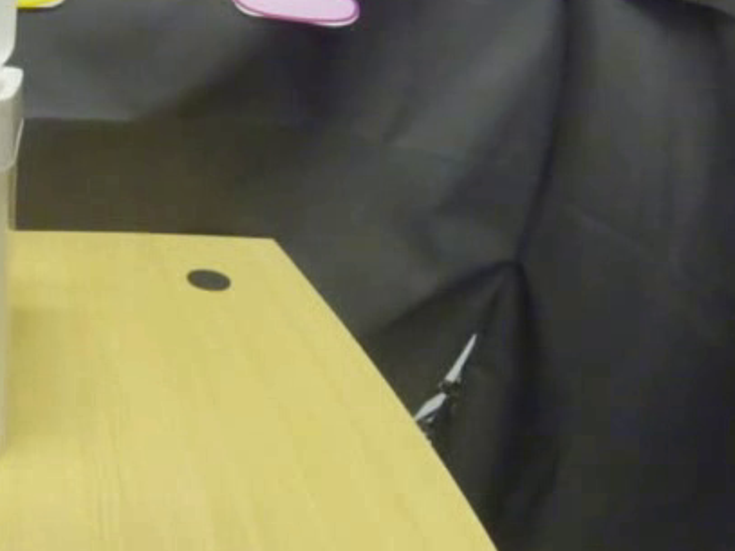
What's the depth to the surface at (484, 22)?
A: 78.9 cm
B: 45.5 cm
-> A
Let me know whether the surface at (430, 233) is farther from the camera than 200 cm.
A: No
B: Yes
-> A
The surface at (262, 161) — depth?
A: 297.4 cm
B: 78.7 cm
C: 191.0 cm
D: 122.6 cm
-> B
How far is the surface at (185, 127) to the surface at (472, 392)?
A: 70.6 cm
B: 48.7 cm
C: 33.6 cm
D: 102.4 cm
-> A
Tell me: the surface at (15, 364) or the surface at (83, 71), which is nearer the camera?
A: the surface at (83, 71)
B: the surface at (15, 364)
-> B
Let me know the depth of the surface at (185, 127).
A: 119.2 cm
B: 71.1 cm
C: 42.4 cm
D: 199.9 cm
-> B
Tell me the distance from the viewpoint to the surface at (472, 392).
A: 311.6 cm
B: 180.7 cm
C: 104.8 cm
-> C
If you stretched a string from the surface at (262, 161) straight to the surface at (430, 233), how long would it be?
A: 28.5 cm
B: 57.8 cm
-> A
